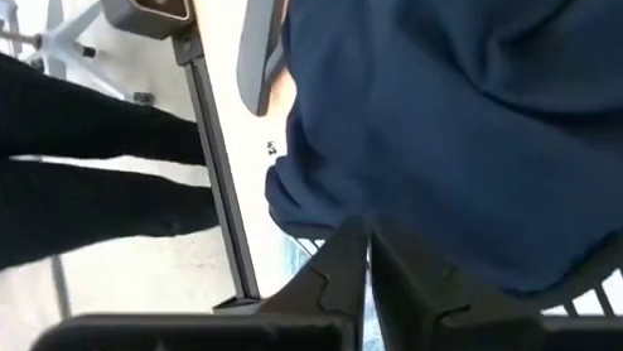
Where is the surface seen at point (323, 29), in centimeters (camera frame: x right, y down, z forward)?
(0.5, -5.8, 16.0)

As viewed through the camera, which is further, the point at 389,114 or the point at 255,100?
the point at 255,100

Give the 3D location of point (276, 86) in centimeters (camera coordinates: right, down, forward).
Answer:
(-2.0, -5.3, 24.2)

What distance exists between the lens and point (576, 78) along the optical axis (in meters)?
0.099

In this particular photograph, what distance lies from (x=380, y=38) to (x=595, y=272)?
89 millimetres

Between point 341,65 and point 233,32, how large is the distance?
0.125 m

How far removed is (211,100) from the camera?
0.272 m

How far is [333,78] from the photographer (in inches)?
6.25

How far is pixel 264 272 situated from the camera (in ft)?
0.855

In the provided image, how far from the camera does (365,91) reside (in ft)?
0.474

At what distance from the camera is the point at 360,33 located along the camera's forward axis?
0.472ft

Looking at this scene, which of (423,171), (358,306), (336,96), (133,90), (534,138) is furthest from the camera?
(133,90)

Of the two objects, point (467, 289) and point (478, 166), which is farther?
point (478, 166)

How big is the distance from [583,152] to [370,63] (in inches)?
2.77

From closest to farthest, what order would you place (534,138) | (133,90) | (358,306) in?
(358,306) < (534,138) < (133,90)

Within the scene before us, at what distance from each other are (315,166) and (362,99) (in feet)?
0.113

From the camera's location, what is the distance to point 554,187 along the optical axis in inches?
3.98

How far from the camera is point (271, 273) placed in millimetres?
259

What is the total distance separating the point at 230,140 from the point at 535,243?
197 millimetres

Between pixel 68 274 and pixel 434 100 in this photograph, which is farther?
pixel 68 274

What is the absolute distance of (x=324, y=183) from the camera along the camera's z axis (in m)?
0.157

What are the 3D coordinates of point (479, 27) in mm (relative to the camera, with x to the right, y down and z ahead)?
(44, -39, 103)
